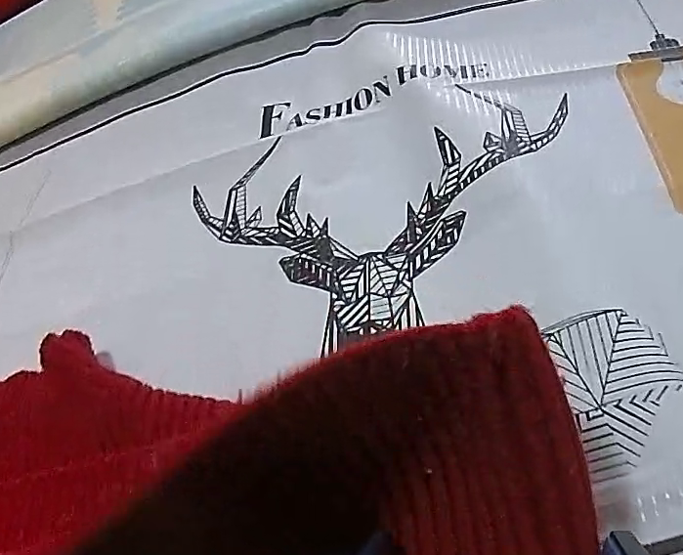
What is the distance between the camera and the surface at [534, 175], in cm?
29.3
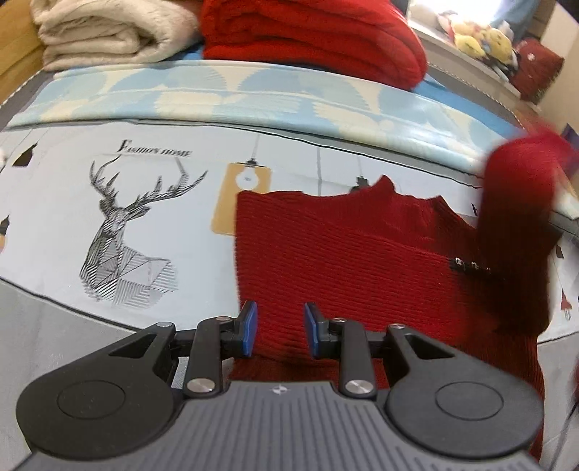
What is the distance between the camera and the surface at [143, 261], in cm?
27.1
